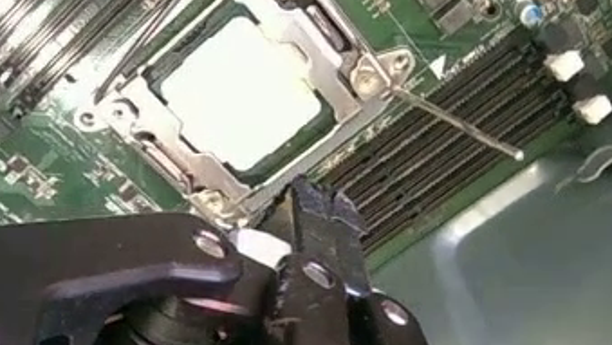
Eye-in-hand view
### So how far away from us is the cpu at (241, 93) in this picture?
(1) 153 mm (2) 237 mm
2

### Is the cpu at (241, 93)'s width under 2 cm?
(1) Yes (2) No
2

